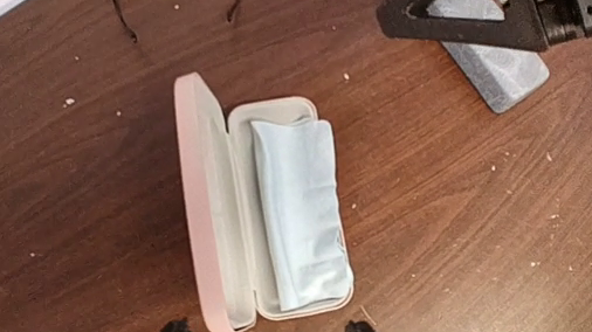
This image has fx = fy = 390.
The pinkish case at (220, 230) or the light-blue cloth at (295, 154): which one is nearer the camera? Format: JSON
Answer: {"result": "pinkish case"}
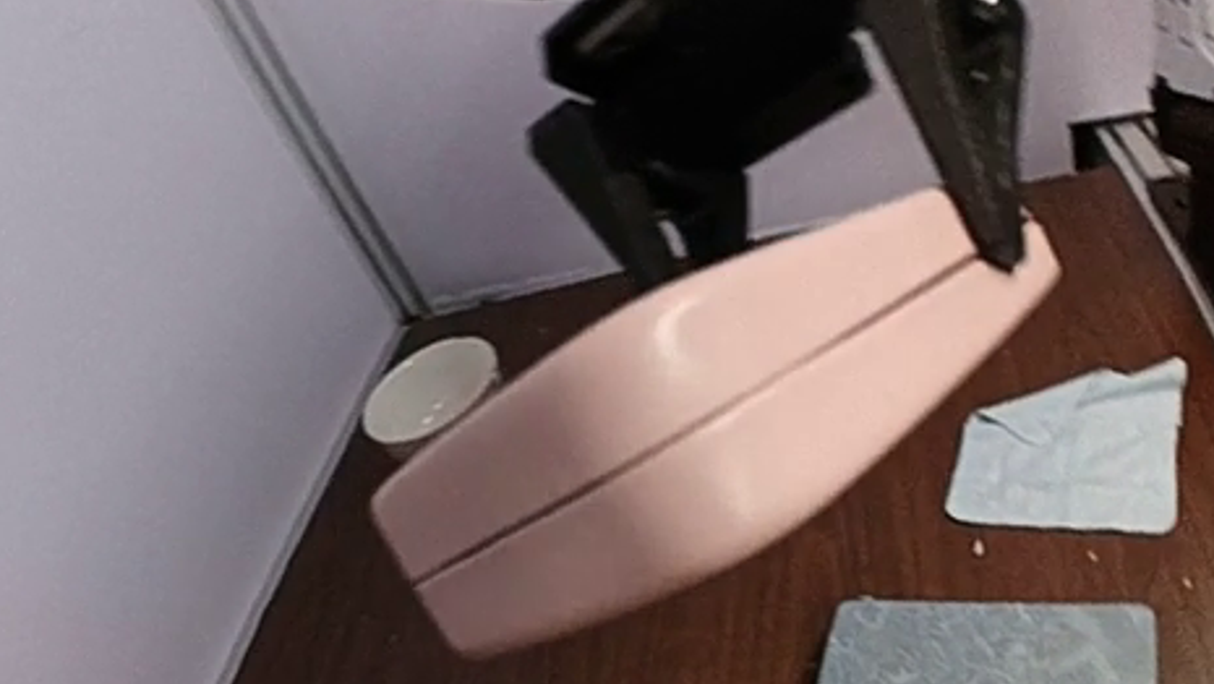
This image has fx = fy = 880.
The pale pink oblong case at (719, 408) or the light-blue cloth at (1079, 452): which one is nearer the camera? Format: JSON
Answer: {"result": "pale pink oblong case"}
